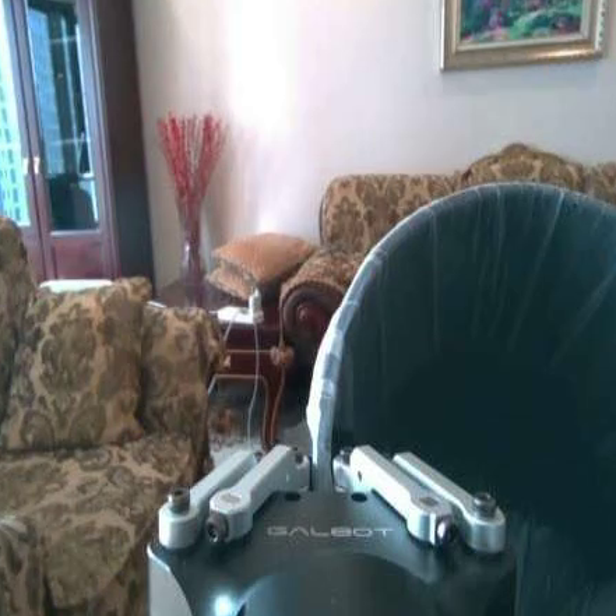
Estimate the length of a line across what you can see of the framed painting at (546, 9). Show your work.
True size ~ 80.3 cm
Edge pixels: (443, 9), (605, 9)
Apparent size = 605 - 443 = 162 px
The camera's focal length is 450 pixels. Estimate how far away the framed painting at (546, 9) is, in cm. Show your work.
Depth = focal length * true size / apparent size = 450 * 80.3 / 162 = 223.1 cm
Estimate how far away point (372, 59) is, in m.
2.557
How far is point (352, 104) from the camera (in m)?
2.611
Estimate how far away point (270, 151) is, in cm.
273.2
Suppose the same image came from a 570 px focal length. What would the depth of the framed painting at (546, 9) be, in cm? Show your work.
Depth = focal length * true size / apparent size = 570 * 80.3 / 162 = 282.5 cm
